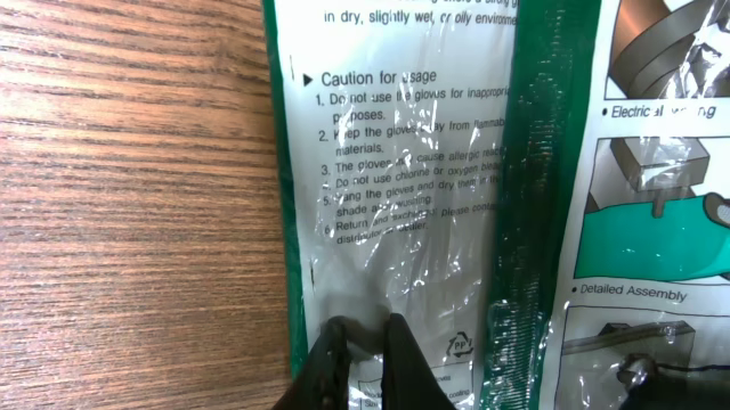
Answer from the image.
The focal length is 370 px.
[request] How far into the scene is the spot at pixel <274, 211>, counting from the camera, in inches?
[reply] 3.4 in
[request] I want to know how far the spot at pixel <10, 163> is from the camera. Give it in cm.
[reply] 6.8 cm
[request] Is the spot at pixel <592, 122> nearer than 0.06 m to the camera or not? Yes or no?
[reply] No
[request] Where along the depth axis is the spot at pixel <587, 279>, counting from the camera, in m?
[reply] 0.101 m
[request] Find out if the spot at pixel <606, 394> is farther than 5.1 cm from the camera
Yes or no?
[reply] Yes
